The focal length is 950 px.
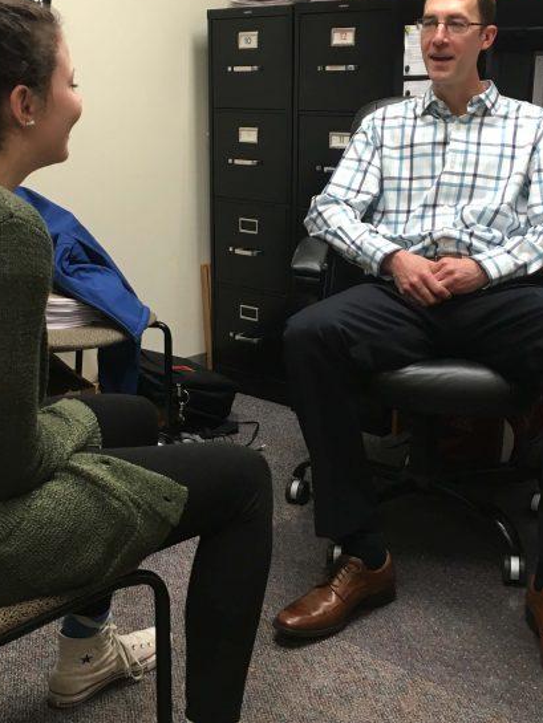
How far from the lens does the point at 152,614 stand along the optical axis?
6.59ft

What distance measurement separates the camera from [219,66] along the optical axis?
3.19 meters

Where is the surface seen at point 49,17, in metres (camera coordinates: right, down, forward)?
(-0.29, -0.44, 1.19)

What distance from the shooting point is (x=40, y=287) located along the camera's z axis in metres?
1.04

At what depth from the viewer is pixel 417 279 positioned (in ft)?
6.82

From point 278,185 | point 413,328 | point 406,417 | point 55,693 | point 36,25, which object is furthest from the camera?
point 278,185

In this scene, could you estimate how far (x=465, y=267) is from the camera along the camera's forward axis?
2066mm

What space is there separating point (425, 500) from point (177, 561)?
0.70m

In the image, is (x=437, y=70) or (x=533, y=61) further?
(x=533, y=61)

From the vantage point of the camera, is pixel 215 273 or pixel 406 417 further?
pixel 215 273

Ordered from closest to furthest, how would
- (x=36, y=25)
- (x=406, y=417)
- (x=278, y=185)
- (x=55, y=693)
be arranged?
(x=36, y=25) → (x=55, y=693) → (x=406, y=417) → (x=278, y=185)

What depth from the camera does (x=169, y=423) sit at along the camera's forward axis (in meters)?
2.73

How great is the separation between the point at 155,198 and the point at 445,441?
1349 mm

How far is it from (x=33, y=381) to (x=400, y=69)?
209 centimetres

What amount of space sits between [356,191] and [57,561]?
1448 millimetres

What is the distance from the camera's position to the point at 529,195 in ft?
7.33

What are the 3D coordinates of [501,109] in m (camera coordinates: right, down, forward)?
(0.56, -0.61, 2.28)

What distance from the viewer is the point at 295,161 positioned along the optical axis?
3050 mm

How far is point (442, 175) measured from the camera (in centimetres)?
226

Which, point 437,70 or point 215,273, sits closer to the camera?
point 437,70

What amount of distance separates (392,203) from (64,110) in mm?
1260

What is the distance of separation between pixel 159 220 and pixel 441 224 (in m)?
1.34

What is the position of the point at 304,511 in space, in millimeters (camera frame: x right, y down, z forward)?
(84, 382, 2459)
